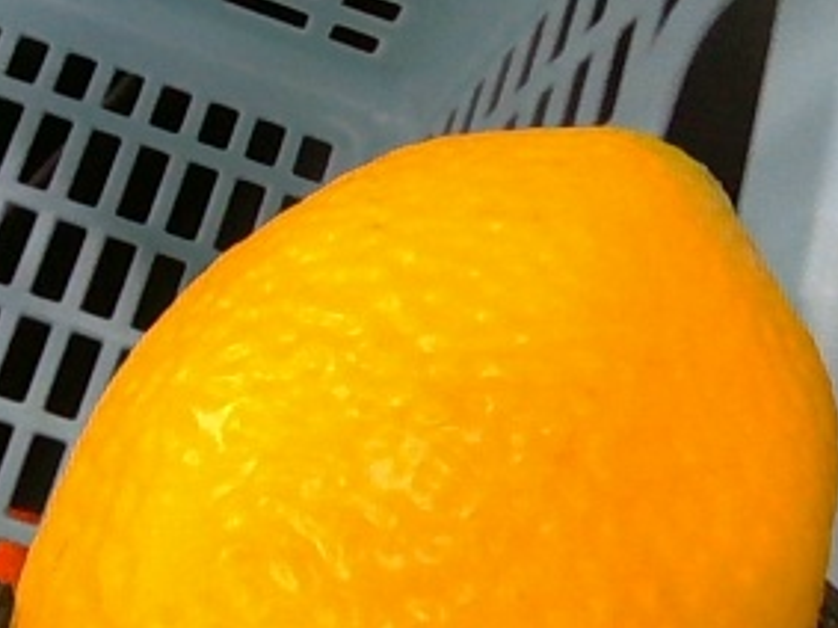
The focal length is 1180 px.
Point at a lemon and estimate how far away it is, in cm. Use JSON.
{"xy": [421, 590], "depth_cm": 7.4}
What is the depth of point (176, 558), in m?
0.08
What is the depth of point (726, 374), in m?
0.08
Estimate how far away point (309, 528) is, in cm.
7.6
